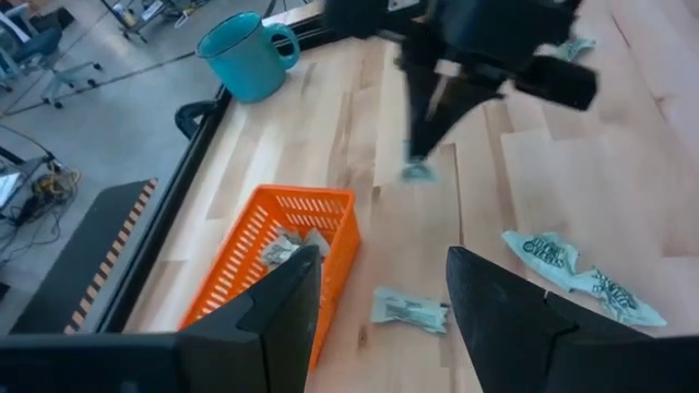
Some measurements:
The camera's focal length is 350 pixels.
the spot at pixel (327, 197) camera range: 0.316 metres
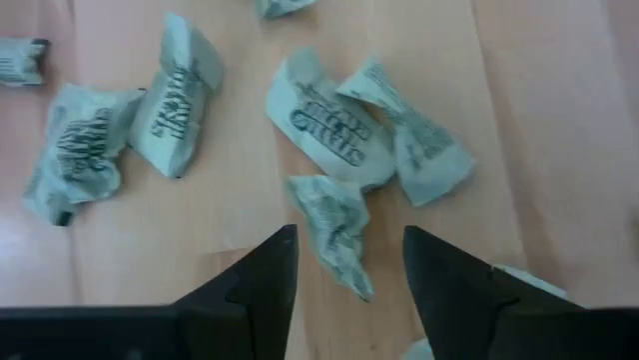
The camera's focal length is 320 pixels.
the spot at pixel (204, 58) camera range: 0.130 metres
